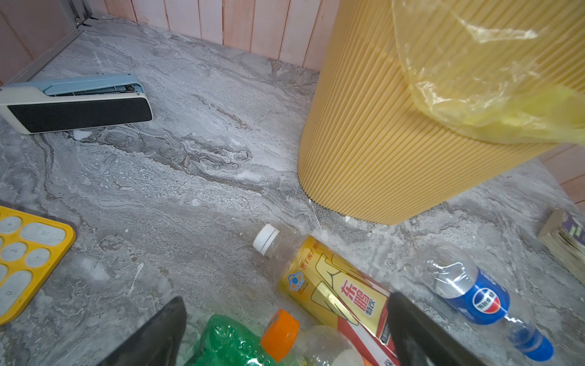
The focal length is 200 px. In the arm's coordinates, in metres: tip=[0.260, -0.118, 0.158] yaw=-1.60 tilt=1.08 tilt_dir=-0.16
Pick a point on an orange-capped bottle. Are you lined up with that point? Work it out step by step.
Orange-capped bottle: at (281, 334)
Spot straight below the gripper: (251, 325)
Offset right in the image ~ 0.015 m
Offset up in the image ~ -0.009 m
Image right, in the arm's axes = (cos(yaw), sin(yaw)) = (cos(-1.60), sin(-1.60)) = (-0.029, -1.000)
Image up, in the arm's axes = (-sin(yaw), cos(yaw)) = (1.000, -0.029)
Move = offset right * image right + offset up * image up = 0.015 * (-0.029, -1.000) + (-0.009) * (1.000, -0.029) = (-0.009, -0.015) m
Goal = tip + move = (0.260, -0.118) + (-0.009, -0.015) = (0.251, -0.133) m
Length of the move = sqrt((-0.009)**2 + (-0.015)**2) = 0.017 m
Lined up (within 0.02 m)? 0.017 < 0.02, so yes
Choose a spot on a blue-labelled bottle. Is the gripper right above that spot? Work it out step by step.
Blue-labelled bottle: at (474, 295)
Spot straight below the gripper: (251, 325)
Offset right in the image ~ 0.249 m
Offset up in the image ~ 0.026 m
Image right, in the arm's axes = (cos(yaw), sin(yaw)) = (cos(-1.60), sin(-1.60)) = (-0.029, -1.000)
Image up, in the arm's axes = (-sin(yaw), cos(yaw)) = (1.000, -0.029)
Move = offset right * image right + offset up * image up = 0.249 * (-0.029, -1.000) + 0.026 * (1.000, -0.029) = (0.019, -0.250) m
Goal = tip + move = (0.260, -0.118) + (0.019, -0.250) = (0.279, -0.368) m
Length of the move = sqrt(0.019**2 + (-0.250)**2) = 0.251 m
Lined up (within 0.02 m)? 0.251 >= 0.02, so no
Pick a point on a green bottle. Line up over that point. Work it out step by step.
Green bottle: at (227, 342)
Spot straight below the gripper: (251, 325)
Offset right in the image ~ -0.024 m
Offset up in the image ~ -0.013 m
Image right, in the arm's axes = (cos(yaw), sin(yaw)) = (cos(-1.60), sin(-1.60)) = (-0.029, -1.000)
Image up, in the arm's axes = (-sin(yaw), cos(yaw)) = (1.000, -0.029)
Move = offset right * image right + offset up * image up = -0.024 * (-0.029, -1.000) + (-0.013) * (1.000, -0.029) = (-0.012, 0.024) m
Goal = tip + move = (0.260, -0.118) + (-0.012, 0.024) = (0.248, -0.094) m
Length of the move = sqrt((-0.012)**2 + 0.024**2) = 0.027 m
Lined up before moving (within 0.02 m)? 0.027 >= 0.02, so no
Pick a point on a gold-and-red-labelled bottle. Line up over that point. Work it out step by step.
Gold-and-red-labelled bottle: at (335, 285)
Spot straight below the gripper: (251, 325)
Offset right in the image ~ 0.068 m
Offset up in the image ~ 0.027 m
Image right, in the arm's axes = (cos(yaw), sin(yaw)) = (cos(-1.60), sin(-1.60)) = (-0.029, -1.000)
Image up, in the arm's axes = (-sin(yaw), cos(yaw)) = (1.000, -0.029)
Move = offset right * image right + offset up * image up = 0.068 * (-0.029, -1.000) + 0.027 * (1.000, -0.029) = (0.025, -0.069) m
Goal = tip + move = (0.260, -0.118) + (0.025, -0.069) = (0.285, -0.187) m
Length of the move = sqrt(0.025**2 + (-0.069)**2) = 0.073 m
Lined up before moving (within 0.02 m)? 0.073 >= 0.02, so no
